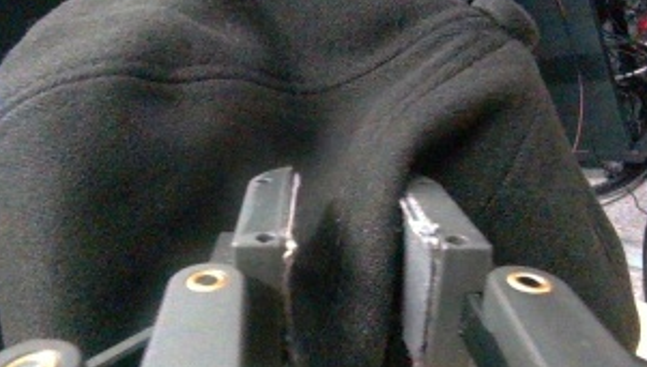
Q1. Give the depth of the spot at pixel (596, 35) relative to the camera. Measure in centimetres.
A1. Roughly 141.2 centimetres.

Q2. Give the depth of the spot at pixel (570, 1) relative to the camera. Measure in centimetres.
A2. Roughly 139.1 centimetres.

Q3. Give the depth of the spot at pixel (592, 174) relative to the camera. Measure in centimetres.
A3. Roughly 167.3 centimetres.

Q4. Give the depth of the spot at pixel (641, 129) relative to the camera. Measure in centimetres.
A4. Roughly 161.1 centimetres.

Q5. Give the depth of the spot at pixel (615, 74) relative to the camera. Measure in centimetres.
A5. Roughly 158.0 centimetres.

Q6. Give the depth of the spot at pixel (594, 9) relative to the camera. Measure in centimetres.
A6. Roughly 138.6 centimetres.

